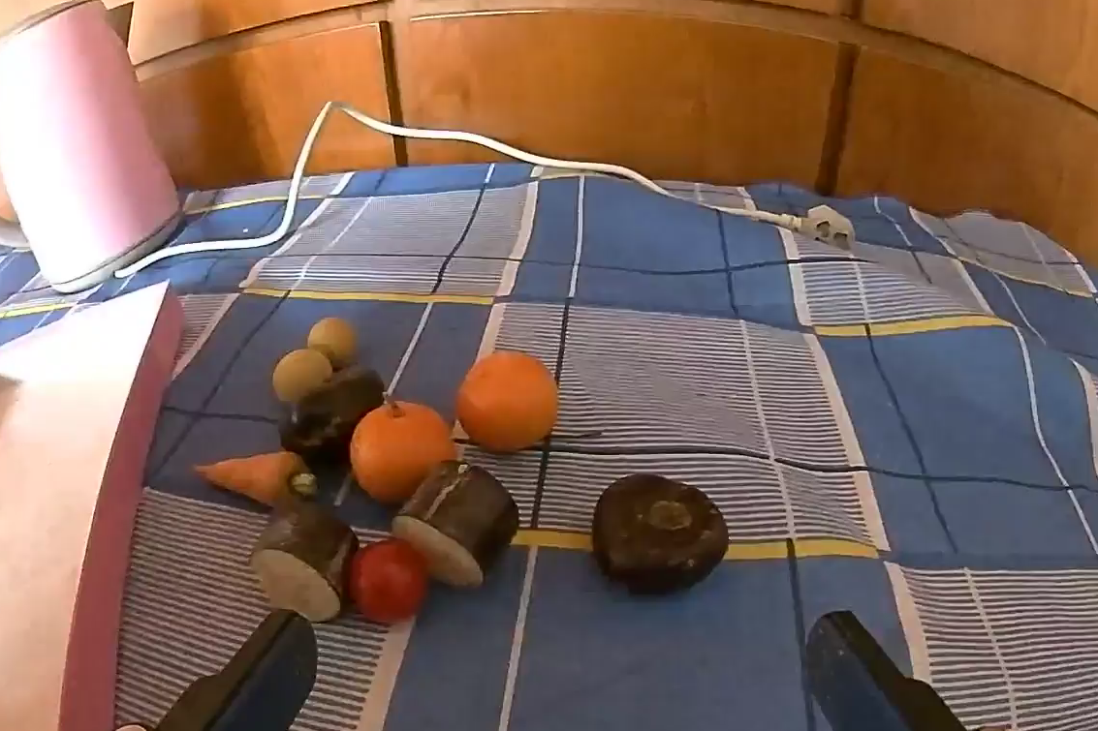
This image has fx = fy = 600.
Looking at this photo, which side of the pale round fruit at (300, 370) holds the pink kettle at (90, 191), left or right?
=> Left
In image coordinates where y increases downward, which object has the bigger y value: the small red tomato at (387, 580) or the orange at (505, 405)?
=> The small red tomato
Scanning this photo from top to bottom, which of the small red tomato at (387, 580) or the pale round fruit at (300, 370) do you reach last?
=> The small red tomato
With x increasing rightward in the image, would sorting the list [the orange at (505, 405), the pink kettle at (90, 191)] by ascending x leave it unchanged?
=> No
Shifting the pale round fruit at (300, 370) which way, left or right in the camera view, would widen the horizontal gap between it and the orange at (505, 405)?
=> Left
